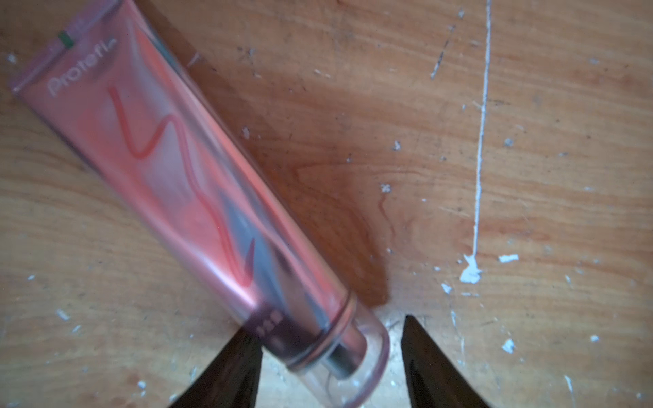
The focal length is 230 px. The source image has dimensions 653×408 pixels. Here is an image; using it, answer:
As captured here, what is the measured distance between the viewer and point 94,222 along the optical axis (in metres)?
0.091

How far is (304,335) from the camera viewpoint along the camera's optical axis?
7.8 cm

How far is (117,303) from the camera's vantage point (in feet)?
0.308

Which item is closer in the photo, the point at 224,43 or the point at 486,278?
the point at 224,43

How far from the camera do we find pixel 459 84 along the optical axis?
103mm

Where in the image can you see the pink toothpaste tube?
(197,197)

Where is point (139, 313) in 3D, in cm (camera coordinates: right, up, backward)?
(-7.9, -4.5, -9.5)

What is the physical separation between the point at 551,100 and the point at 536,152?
0.93 inches

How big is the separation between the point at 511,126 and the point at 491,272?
2.61 inches

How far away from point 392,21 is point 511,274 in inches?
4.90

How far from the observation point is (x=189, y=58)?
90mm

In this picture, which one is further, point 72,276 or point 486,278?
point 486,278

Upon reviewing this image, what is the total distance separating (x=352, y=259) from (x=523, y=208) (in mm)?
87

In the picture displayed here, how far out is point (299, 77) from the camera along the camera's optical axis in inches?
3.73

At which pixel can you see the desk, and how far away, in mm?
(530, 141), 109 mm

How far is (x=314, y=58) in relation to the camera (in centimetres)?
9.5

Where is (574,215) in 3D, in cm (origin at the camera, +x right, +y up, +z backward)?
(12.4, -0.8, -11.4)

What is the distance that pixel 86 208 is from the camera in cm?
9.0
